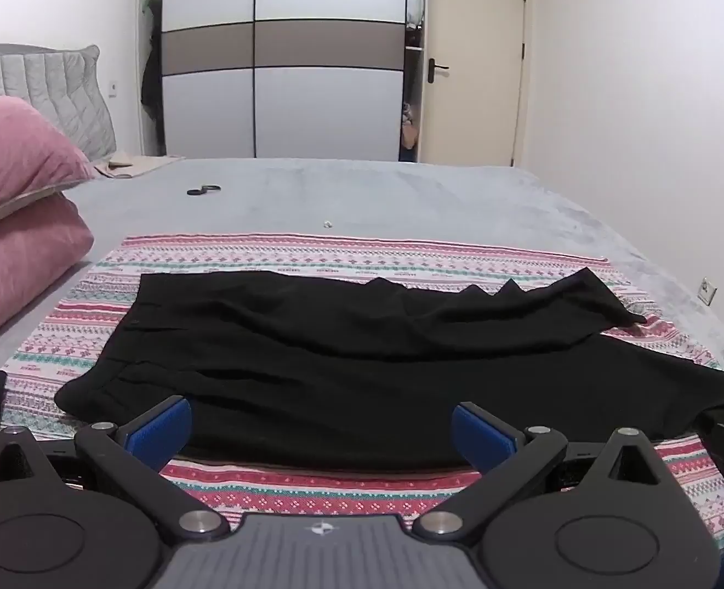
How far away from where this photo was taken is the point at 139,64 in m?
1.843

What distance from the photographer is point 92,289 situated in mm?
591

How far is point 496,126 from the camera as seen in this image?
242.8 centimetres

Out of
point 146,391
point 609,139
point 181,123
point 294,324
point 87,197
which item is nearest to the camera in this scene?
point 146,391

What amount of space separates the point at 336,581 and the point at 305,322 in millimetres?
478

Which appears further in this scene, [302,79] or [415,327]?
[302,79]

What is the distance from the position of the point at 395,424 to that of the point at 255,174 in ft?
3.710

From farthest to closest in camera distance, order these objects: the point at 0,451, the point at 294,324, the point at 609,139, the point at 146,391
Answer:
the point at 609,139
the point at 294,324
the point at 146,391
the point at 0,451

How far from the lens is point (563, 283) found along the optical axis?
0.696 m

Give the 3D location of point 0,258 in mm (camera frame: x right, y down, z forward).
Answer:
(-555, -65, 442)

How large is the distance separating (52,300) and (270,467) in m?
0.520

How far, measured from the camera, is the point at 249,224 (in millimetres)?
874

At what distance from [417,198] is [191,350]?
83.5 centimetres

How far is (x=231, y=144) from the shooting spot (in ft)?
6.946

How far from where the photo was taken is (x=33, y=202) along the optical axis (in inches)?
20.29

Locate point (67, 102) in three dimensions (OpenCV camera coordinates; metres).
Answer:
(-1.153, -0.801, 1.176)

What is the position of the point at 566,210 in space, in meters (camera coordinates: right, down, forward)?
(0.653, -0.268, 1.154)

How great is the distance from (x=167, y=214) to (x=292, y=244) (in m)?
0.391

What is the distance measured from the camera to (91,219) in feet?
2.946

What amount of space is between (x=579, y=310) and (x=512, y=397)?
0.294 meters

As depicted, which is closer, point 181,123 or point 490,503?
point 490,503

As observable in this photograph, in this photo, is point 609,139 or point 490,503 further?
point 609,139

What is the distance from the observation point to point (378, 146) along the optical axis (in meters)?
2.125
